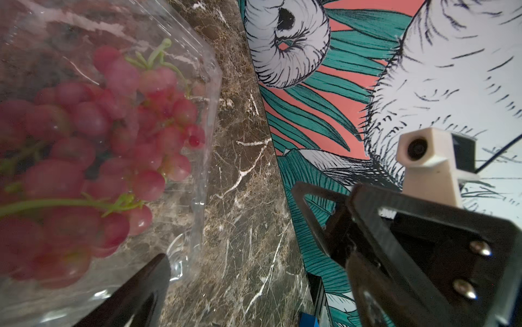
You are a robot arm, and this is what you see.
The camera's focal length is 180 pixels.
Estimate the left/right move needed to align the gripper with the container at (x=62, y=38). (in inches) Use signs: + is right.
-5.5
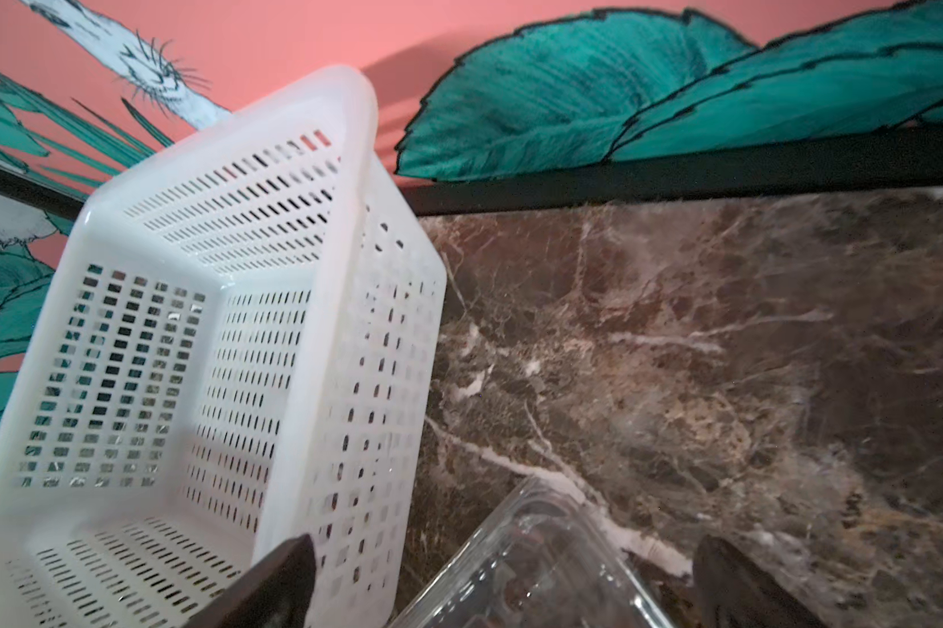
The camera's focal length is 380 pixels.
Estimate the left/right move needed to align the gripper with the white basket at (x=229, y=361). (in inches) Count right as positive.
-9.4
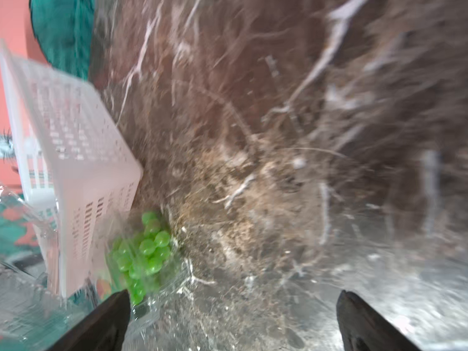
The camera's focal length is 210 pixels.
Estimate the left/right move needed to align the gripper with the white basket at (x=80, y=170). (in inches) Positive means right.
-6.3
